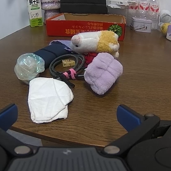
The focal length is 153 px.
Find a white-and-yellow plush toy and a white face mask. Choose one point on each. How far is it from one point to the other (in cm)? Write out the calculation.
White-and-yellow plush toy: at (96, 43), depth ≈ 34.8 cm
White face mask: at (49, 98), depth ≈ 26.3 cm
Gap across the image ≈ 14.9 cm
Depth gap = 34.8 − 26.3 = 8.5 cm
Straight-line distance = √(gap across the image² + depth gap²) = √(14.9² + 8.5²) = 17.2 cm
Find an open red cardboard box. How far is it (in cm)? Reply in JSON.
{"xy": [86, 24], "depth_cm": 57.6}
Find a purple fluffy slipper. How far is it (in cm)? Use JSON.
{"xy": [103, 72], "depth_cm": 26.8}
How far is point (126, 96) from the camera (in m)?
0.277
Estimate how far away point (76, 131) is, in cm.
21.1
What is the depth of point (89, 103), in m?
0.266
